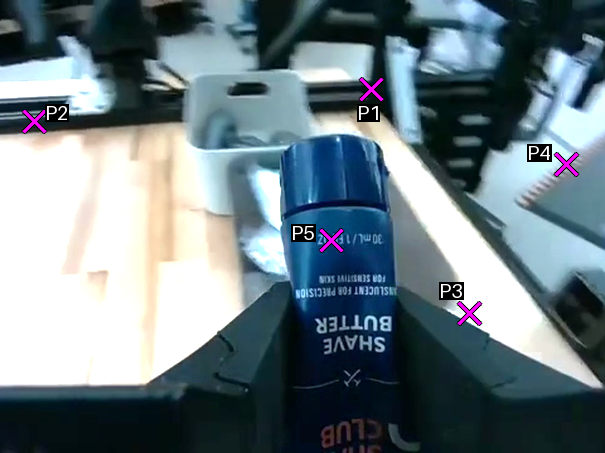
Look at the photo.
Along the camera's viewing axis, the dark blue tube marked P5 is 9 cm out.
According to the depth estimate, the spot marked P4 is 211 cm from the camera.
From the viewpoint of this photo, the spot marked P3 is 34 cm away.
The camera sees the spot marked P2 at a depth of 54 cm.
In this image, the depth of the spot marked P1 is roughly 62 cm.
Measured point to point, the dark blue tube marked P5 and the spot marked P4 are 246 cm apart.
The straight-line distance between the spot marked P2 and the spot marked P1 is 47 cm.
